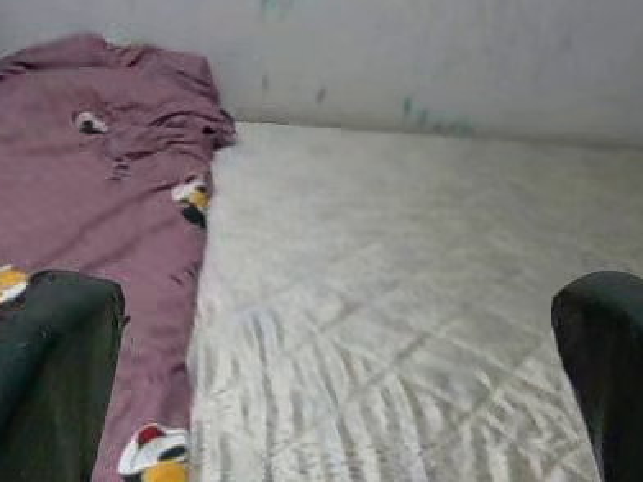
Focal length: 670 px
Weighing the spot at [535, 438] against the spot at [617, 469] for camera distance, the nearer is the spot at [617, 469].
The spot at [515, 181] appears at a camera distance of 123.9 cm.
The distance between the camera and the spot at [105, 76] comes out to 120.2 cm.
